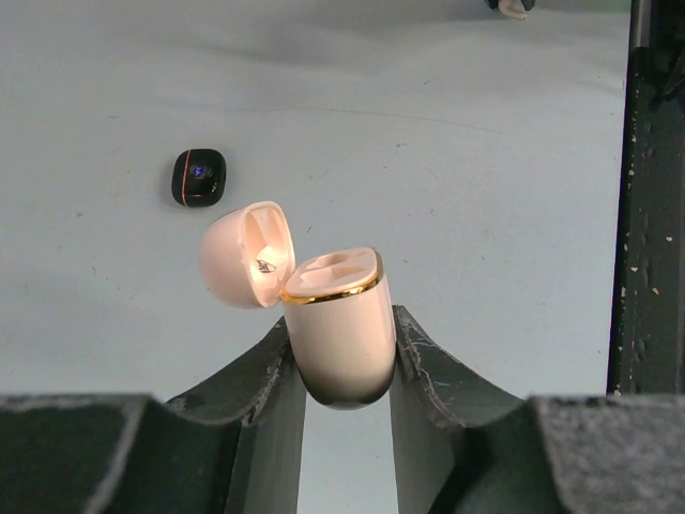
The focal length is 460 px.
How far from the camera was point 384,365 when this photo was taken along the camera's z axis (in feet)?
0.322

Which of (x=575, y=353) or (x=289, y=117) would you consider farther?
(x=289, y=117)

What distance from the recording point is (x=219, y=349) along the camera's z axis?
36.3 cm

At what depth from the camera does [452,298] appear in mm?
354

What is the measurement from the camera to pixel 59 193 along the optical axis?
17.03 inches

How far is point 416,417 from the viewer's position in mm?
78

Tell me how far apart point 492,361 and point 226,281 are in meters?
0.285

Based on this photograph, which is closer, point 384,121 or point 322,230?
point 322,230

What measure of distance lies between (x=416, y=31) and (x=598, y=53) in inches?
6.64

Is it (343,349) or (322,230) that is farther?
(322,230)

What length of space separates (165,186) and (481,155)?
0.922 ft

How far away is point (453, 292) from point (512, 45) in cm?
24.8

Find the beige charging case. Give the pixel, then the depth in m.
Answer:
(340, 337), 0.092 m

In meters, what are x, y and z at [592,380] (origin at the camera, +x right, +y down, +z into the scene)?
(0.178, 0.088, 0.321)

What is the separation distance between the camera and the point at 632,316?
330 mm

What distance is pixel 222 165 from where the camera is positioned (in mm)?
405

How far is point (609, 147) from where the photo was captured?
37.9cm

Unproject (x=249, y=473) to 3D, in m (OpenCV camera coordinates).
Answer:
(-0.013, 0.030, 0.064)
